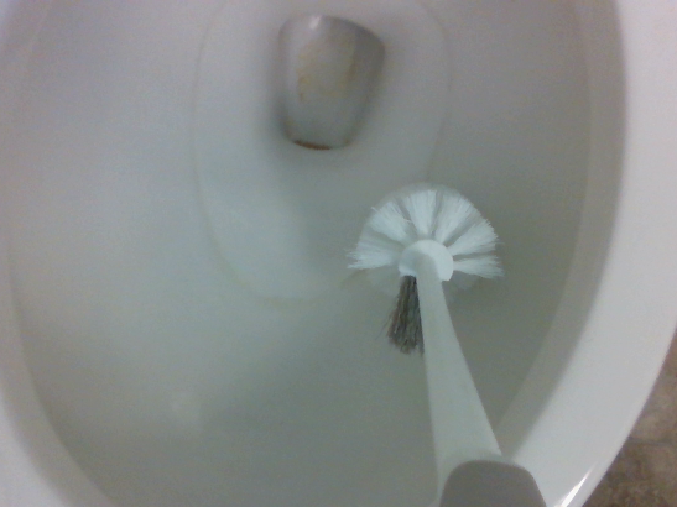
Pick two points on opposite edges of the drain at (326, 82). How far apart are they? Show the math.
Physical size ≈ 7.2 cm
Edge pixels: (276, 77), (376, 87)
Apparent size = sqrt((376 - 276)^2 + (87 - 77)^2) = 100 px
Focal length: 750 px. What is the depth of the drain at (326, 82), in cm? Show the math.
Depth = focal length * physical size / apparent size = 750 * 7.2 / 100 = 54.0 cm
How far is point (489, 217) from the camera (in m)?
0.43
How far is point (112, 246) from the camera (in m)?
0.42
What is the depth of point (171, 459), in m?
0.40
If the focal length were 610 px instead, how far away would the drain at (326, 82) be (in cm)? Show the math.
Depth = focal length * physical size / apparent size = 610 * 7.2 / 100 = 43.9 cm
